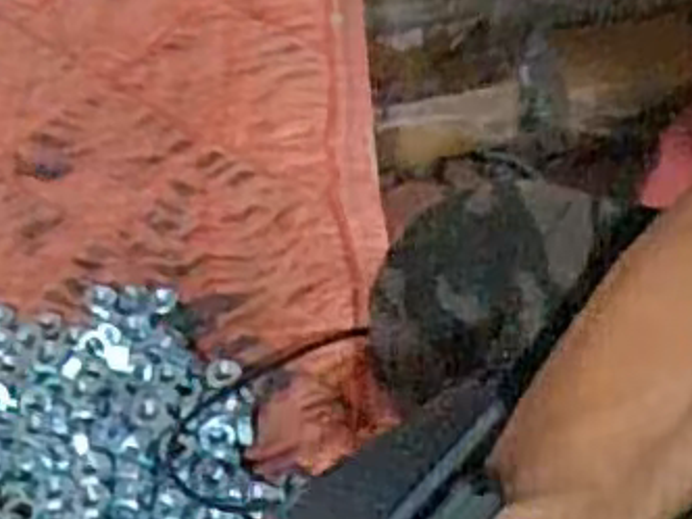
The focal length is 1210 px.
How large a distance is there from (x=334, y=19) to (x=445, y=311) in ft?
1.059

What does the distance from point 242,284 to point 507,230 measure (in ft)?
0.533

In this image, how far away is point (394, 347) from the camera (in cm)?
50.1

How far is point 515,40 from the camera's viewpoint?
4.530 feet

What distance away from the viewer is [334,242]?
614 mm

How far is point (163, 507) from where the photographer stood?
1.650 feet

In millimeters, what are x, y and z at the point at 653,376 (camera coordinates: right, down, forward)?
(95, 36, 388)

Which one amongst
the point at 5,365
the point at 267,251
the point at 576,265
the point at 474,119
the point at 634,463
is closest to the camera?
the point at 634,463

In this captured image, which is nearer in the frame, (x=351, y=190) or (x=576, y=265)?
(x=576, y=265)

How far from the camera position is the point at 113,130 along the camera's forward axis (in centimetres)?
69.0

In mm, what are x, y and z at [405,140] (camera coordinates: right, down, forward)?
(64, -129, 1318)

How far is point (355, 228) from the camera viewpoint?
2.020 ft

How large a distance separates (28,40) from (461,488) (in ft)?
1.648

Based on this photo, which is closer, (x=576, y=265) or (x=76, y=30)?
(x=576, y=265)

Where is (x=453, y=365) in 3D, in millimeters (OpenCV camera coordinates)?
(42, 41, 480)

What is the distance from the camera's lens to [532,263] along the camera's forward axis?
484 millimetres

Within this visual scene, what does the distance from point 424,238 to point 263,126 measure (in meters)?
0.201

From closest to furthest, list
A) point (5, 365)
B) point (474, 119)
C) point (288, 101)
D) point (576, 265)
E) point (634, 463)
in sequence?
point (634, 463)
point (576, 265)
point (5, 365)
point (288, 101)
point (474, 119)

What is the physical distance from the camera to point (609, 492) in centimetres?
37.4

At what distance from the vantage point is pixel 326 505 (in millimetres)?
498

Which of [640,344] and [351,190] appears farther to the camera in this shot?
[351,190]

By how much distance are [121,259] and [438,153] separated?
754mm

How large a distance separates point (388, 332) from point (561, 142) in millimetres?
898
